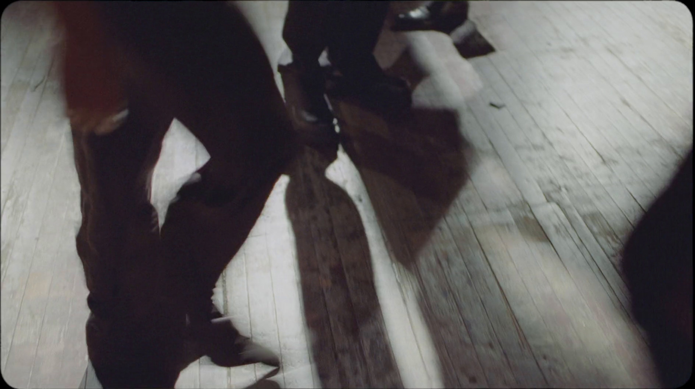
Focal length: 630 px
Prompt: what is the distance from camera to the surface at (677, 224) minus the distance to the surface at (177, 98)
Response: About 0.39 m.

Prompt: Find the real distance, not the image one, between the black leather shoe at (307, 101) and the surface at (512, 302).
Response: About 0.68 m.

Prompt: I'm trying to tell which is farther from the camera, the black leather shoe at (307, 101) or the surface at (588, 249).
Response: The black leather shoe at (307, 101).

Prompt: does the surface at (512, 302) sit further than 0.95 m away from the lens
Write 1 for yes and 0 for no.
Response: 1

